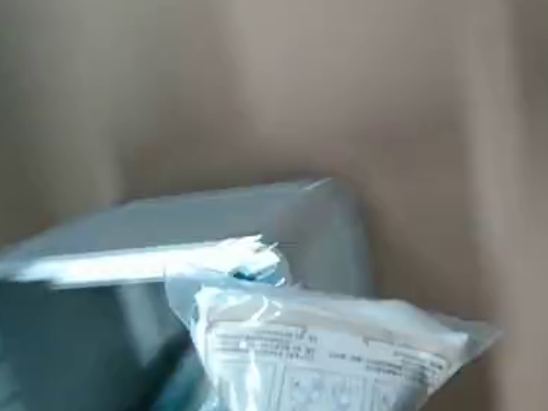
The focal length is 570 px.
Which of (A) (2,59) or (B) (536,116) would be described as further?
(A) (2,59)

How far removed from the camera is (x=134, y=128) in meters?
0.344

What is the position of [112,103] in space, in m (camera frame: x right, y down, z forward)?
(-0.091, -0.058, 0.344)

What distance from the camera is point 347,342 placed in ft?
0.382

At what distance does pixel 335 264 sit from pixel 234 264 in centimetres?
7.7

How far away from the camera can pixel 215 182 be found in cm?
33.5

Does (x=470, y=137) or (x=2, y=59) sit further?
(x=2, y=59)

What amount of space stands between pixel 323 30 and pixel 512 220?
13.7 cm

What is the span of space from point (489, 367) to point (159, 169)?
0.734 feet

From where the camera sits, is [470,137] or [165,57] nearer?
[470,137]

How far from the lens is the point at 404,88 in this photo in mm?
285

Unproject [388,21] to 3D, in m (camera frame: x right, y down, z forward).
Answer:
(0.057, -0.090, 0.279)

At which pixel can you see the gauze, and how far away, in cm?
(316, 399), 11.2 cm

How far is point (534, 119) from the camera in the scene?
26.7 cm

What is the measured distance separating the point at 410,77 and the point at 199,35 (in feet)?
0.377

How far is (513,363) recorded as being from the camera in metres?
0.303

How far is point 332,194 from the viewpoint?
299 millimetres

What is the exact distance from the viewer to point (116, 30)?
1.085 ft
